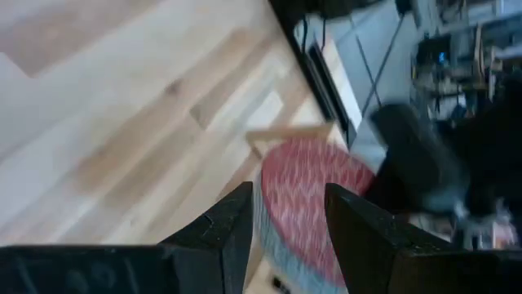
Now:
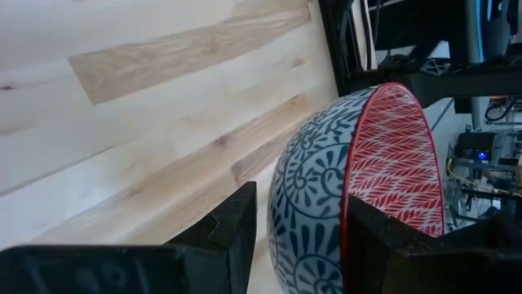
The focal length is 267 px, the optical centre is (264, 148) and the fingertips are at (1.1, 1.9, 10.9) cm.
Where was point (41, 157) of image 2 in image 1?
out of view
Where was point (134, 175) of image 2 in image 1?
[95, 138]
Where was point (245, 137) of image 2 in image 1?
[196, 79]
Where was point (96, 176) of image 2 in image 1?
[58, 148]
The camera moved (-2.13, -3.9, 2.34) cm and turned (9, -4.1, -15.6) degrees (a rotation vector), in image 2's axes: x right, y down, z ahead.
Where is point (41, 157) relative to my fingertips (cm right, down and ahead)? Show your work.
Match in image 1: out of view, so can't triangulate
Depth ≈ 22.1 cm
Right of the camera ≈ -18.8 cm
Down from the camera ≈ 0.7 cm
Offset = (right, down, depth) - fingertips = (-18.8, 0.7, 22.1) - (1.1, 1.9, 10.9) = (-19.9, -1.2, 11.2) cm
Between the fingers? no
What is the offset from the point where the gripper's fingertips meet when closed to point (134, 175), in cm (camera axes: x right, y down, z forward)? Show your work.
Match in image 1: (95, 138)
Lens distortion: small
Without the rotation = (95, 138) rotated by (-9, 4.1, 15.6) degrees = (124, 138)
Shift in y = 138 - 175 = -37 px
Pixels from centre = 138 - 148 = -10 px
Depth = (focal length × move down - pixels from centre × move ahead) / shift = (267 × (-3.9) - (-10) × 2.34) / (-37) = (-1041.3 - (-23.4)) / (-37) = -1017.9 / (-37) = 27.5 cm
Right of the camera ≈ -13.6 cm
Down from the camera ≈ 2.8 cm
Offset = (right, down, depth) - fingertips = (-13.6, 2.8, 27.5) - (1.1, 1.9, 10.9) = (-14.7, 0.9, 16.6) cm
Between the fingers? no
